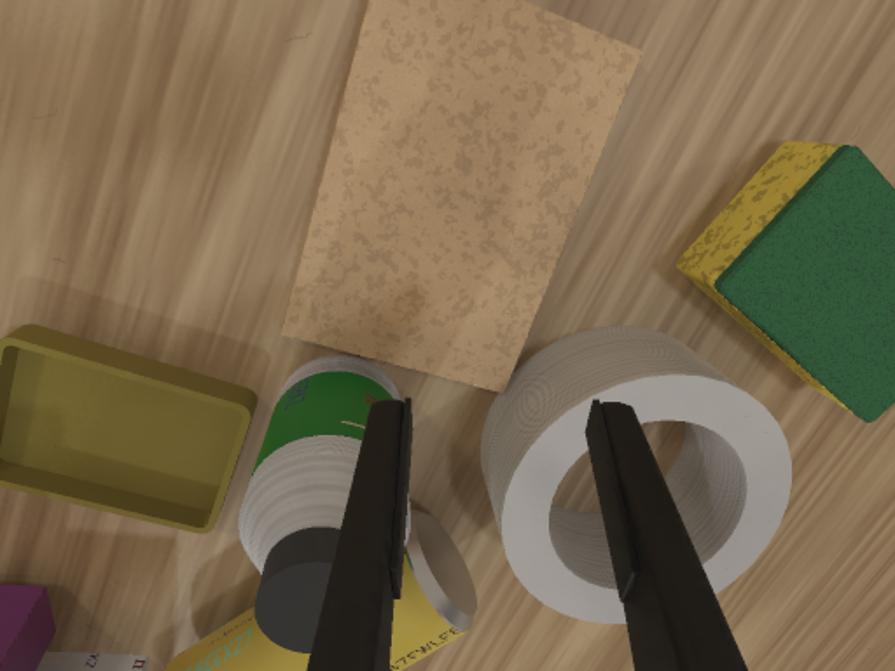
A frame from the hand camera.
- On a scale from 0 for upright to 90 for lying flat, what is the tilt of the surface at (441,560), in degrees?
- 0°
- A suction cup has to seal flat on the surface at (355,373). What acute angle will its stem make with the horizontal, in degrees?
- 1°
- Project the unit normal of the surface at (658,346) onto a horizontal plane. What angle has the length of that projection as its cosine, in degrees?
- 0°
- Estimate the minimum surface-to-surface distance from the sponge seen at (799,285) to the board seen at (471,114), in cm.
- 5 cm
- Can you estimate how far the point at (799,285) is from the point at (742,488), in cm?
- 8 cm
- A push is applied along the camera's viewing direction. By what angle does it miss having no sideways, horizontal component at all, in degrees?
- 22°
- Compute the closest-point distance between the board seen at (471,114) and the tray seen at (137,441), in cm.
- 3 cm
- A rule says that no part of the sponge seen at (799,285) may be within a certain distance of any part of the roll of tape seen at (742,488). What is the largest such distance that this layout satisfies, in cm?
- 2 cm
